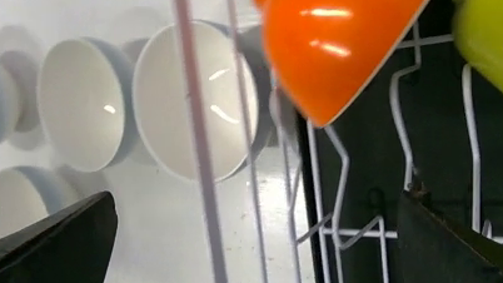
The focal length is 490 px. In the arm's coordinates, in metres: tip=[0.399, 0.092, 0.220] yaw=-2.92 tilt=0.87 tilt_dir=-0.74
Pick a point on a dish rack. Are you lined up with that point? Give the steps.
Dish rack: at (443, 114)
Going straight down, the gripper lands at: (424, 129)
Gap right in the picture ~ 0.010 m
Gap up in the picture ~ 0.010 m
Picture right, in the arm's axes = (cos(yaw), sin(yaw)) = (cos(-2.92), sin(-2.92)) = (-0.976, -0.220)
Picture up, in the arm's axes = (-sin(yaw), cos(yaw)) = (0.220, -0.976)
Move = gap right * picture right + gap up * picture up = 0.010 * (-0.976, -0.220) + 0.010 * (0.220, -0.976) = (-0.008, -0.012) m
Goal = tip + move = (0.399, 0.092) + (-0.008, -0.012) = (0.391, 0.080) m
Distance to move = sqrt((-0.008)**2 + (-0.012)**2) = 0.014 m
Lined up (within 0.02 m)? 0.014 < 0.02, so yes
